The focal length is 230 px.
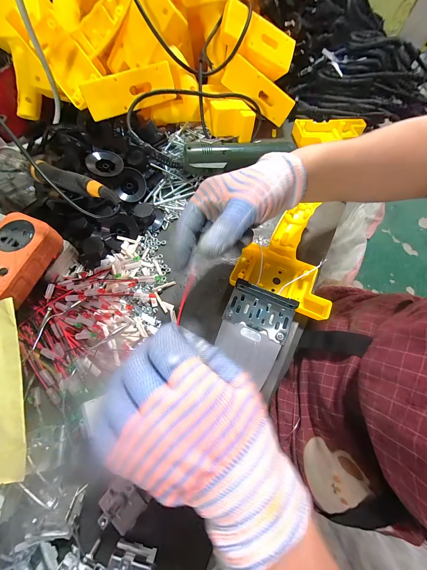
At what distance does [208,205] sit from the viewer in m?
0.20

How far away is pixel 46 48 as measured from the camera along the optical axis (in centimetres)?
33.6

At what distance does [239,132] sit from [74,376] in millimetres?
426

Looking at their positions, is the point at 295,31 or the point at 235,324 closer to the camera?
the point at 235,324

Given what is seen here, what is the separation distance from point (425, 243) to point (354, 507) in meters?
1.42

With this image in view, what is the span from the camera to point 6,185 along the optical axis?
355 mm

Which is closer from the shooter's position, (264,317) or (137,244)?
(264,317)

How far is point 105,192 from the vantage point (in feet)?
0.78

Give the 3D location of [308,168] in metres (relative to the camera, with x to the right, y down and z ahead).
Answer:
(0.087, -0.106, 0.206)

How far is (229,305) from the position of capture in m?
0.27

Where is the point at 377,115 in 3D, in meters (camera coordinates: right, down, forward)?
(0.308, -0.317, 0.423)

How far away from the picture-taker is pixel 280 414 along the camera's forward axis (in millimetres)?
335

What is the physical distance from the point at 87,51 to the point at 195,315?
0.42 metres

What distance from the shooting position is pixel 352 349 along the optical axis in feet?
0.98

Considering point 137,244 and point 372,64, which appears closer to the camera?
point 137,244

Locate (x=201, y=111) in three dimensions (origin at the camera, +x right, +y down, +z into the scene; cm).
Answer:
(-2.0, -27.9, 36.3)

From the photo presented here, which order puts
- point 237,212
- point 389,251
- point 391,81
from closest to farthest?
point 237,212 < point 391,81 < point 389,251

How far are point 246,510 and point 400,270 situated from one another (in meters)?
1.49

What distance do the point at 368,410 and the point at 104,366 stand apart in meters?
0.28

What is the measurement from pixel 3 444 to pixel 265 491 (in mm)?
218

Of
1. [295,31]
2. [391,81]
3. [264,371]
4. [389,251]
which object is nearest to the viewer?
[264,371]

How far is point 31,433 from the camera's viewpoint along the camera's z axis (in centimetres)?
21.9

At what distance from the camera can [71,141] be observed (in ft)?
1.09
